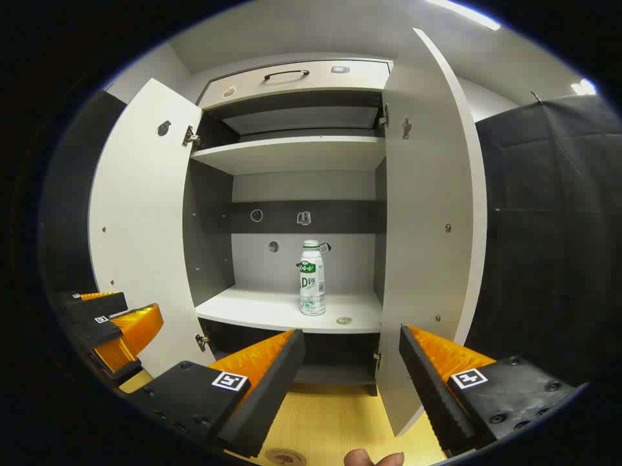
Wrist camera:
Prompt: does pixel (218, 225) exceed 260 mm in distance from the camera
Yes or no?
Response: Yes.

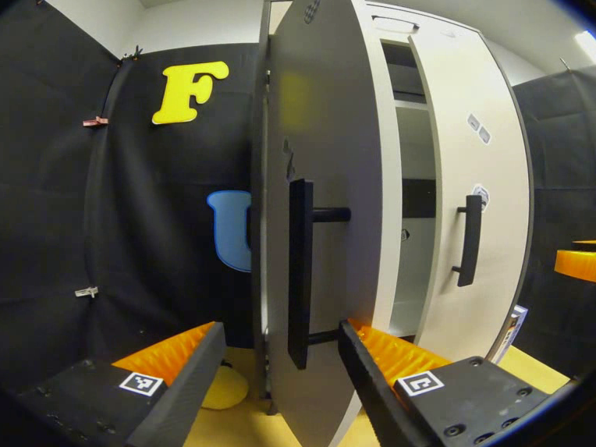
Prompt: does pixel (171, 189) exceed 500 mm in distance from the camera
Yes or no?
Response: Yes.

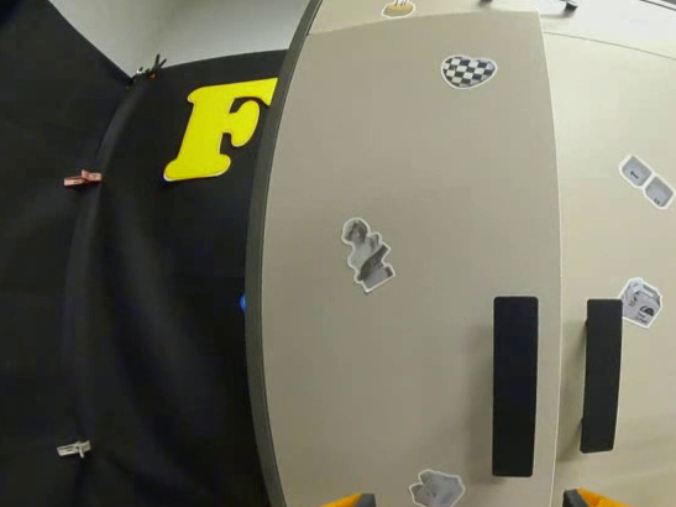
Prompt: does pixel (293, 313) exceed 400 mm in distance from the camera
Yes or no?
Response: No.

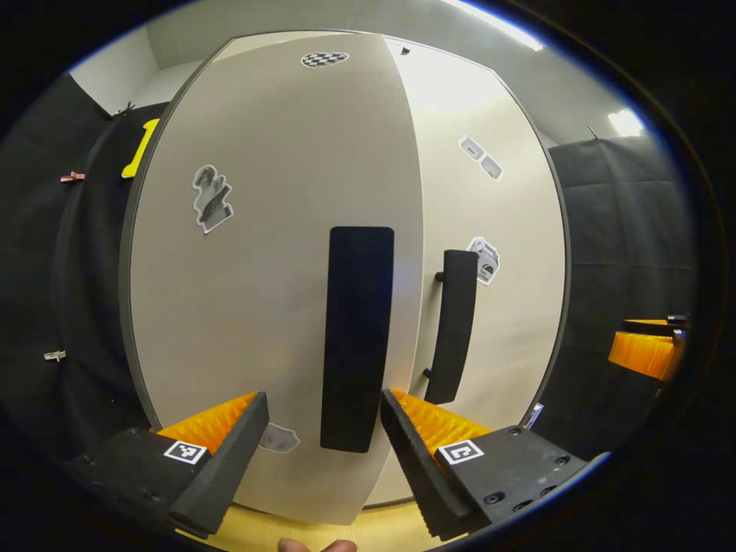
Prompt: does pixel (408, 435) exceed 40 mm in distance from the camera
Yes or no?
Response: Yes.

